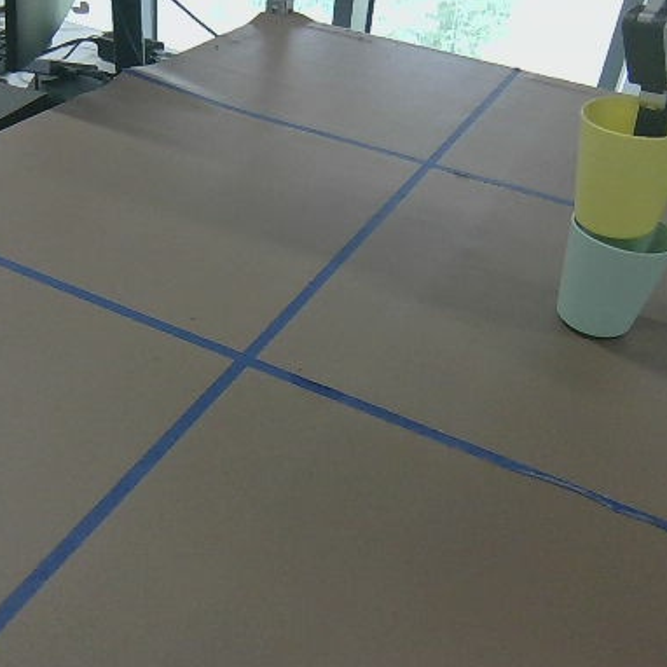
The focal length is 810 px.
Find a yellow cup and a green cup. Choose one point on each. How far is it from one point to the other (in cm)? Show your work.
Yellow cup: pixel (634, 168), depth ~ 54.8 cm
Green cup: pixel (613, 278), depth ~ 58.7 cm
Difference in the image plane ~ 7.2 cm
Depth difference = 58.7 - 54.8 = 3.9 cm
Total distance = sqrt(difference in the image plane**2 + depth difference**2) = sqrt(7.2**2 + 3.9**2) = 8.2 cm
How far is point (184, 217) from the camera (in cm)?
72.4
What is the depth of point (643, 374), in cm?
59.7
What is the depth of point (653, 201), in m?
0.566
